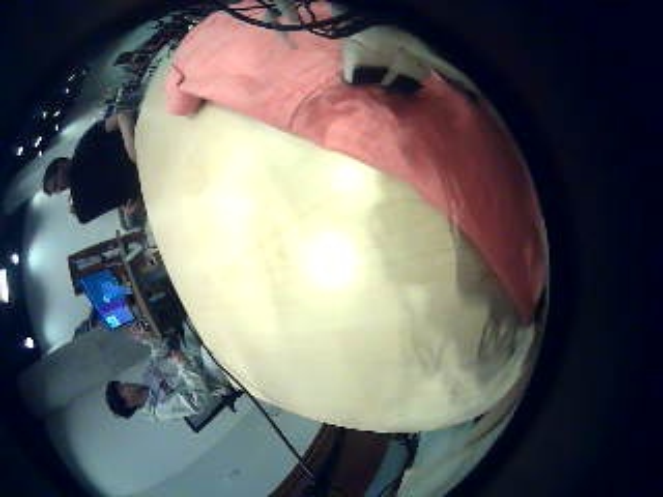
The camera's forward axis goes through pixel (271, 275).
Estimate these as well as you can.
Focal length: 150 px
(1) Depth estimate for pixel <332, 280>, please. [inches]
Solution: 3.5
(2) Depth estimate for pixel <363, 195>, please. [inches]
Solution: 2.5
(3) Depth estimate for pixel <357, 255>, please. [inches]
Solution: 3.0
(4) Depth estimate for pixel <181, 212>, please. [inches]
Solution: 6.6
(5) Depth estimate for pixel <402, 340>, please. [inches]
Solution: 2.8
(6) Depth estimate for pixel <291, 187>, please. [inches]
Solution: 3.3
